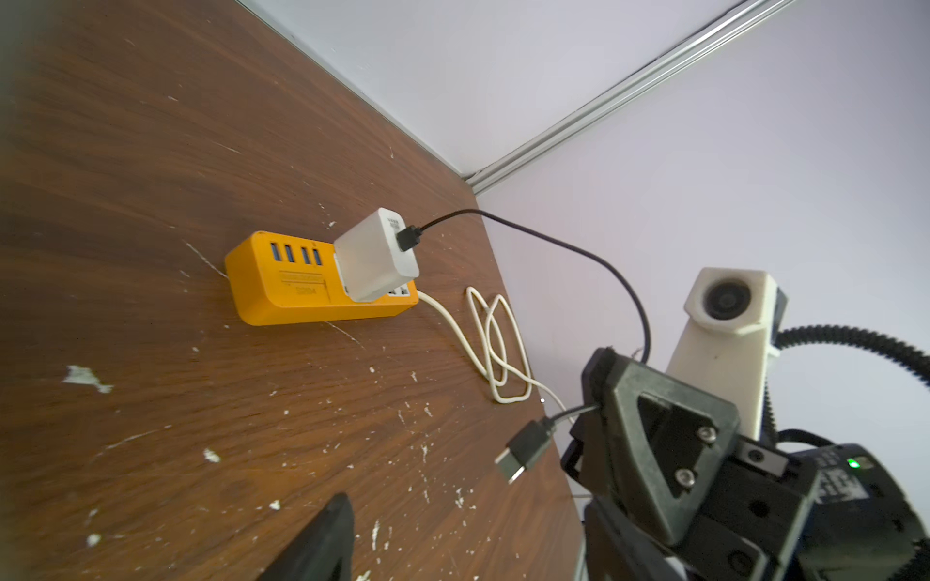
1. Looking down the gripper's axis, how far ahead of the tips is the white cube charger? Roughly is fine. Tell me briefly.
The white cube charger is 16 centimeters ahead.
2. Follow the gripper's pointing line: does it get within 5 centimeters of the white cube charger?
No.
